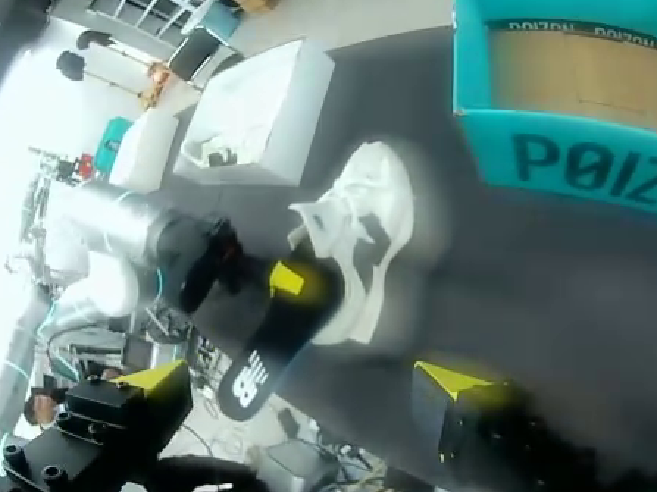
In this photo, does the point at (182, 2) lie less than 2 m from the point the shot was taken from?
no
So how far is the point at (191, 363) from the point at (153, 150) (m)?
1.55 m
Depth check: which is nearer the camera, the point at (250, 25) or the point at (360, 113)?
the point at (360, 113)
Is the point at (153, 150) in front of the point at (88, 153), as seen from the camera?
yes
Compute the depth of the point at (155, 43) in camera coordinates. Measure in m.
3.41 m
